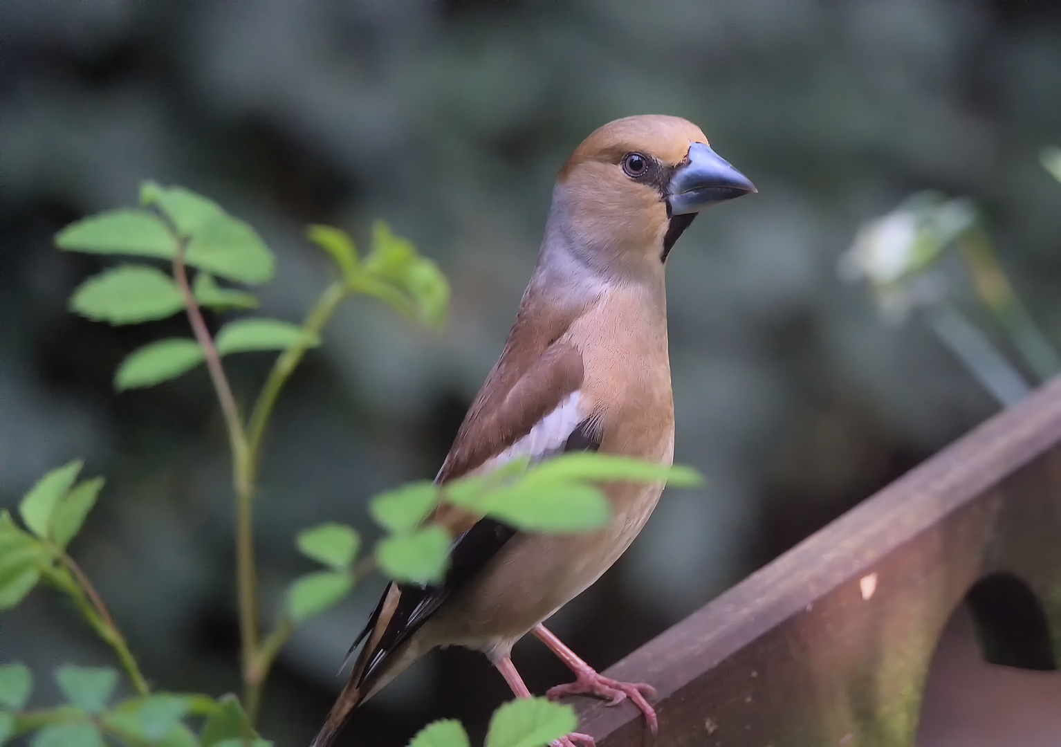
How far away does the green stem @ (236, 474) sit from the point where this was shot?
0.359m.
Estimate the green stem @ (236, 474)'s real width, not how big it looks in the image.
0.004m.
what depth is the green leaf @ (608, 471) at
0.331m.
What length does the green leaf @ (608, 471) have?
0.035m.
